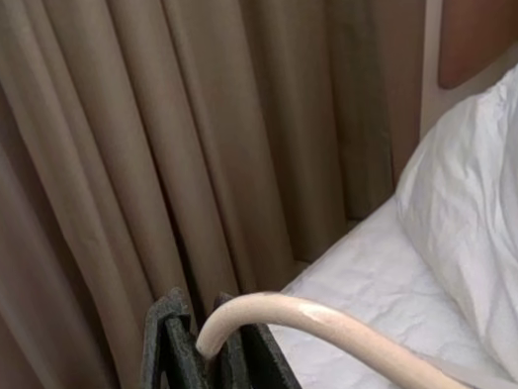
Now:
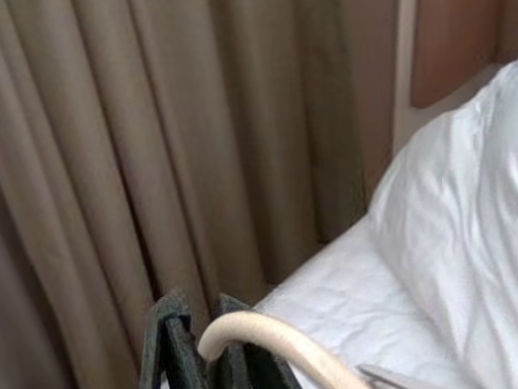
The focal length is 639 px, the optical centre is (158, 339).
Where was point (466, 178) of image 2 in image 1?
[490, 164]
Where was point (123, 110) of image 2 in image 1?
[154, 97]
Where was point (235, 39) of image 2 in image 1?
[263, 21]
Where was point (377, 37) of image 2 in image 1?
[405, 14]
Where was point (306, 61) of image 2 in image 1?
[334, 40]
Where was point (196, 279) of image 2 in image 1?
[227, 261]
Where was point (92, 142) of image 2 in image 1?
[125, 129]
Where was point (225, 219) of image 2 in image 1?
[255, 199]
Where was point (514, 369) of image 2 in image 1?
out of view
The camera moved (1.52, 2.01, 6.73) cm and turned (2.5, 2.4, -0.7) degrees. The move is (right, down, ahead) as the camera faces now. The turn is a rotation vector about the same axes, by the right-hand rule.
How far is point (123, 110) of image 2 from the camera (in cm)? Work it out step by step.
Same point in image 1: (154, 97)
Lens distortion: small
Without the rotation = (154, 97) rotated by (-2.5, -2.4, 0.7) degrees = (130, 128)
Disparity in y = 128 − 110 = 18 px
Pixels from centre = 128 − 339 = -211 px
Depth = (focal length × move down − pixels from centre × move ahead) / disparity = (639 × 2.01 − (-211) × 6.73) / 18 = (1284.39 − (-1420.03)) / 18 = 2704.42 / 18 = 150.2 cm
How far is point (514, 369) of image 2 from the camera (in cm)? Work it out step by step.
Same point in image 1: out of view, so can't triangulate
Estimated depth ≈ 84.9 cm
